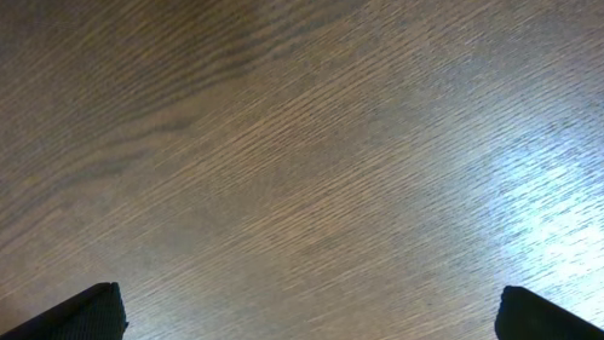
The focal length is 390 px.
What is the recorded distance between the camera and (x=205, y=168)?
227mm

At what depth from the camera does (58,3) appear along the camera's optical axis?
0.204 m

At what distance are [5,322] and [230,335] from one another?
0.541 ft

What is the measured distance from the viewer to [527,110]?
0.197 meters

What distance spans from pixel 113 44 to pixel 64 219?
11.7 centimetres

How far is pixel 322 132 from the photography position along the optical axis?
8.35 inches

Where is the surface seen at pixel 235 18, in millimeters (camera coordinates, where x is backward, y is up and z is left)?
(-197, 77, 34)

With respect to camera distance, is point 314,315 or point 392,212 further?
point 314,315

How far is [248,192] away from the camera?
0.229 meters

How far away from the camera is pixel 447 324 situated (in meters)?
0.245

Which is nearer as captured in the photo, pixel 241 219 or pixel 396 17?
pixel 396 17

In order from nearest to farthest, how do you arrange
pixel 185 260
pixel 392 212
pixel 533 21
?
pixel 533 21, pixel 392 212, pixel 185 260

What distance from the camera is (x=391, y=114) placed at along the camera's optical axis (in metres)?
0.205

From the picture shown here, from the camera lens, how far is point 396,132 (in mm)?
208

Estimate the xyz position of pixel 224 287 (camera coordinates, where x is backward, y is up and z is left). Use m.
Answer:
(-0.253, -0.075, 0.049)

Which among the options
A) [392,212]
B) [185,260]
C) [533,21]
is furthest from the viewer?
[185,260]

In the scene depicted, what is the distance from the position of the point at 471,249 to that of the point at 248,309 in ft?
0.469

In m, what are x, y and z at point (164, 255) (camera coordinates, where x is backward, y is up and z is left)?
(-0.250, -0.054, 0.087)

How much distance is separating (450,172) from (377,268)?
0.072 metres

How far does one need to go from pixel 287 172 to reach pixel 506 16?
0.135 metres

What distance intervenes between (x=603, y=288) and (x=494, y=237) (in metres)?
0.072

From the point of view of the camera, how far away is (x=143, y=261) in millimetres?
253

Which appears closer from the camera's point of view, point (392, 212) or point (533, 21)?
point (533, 21)
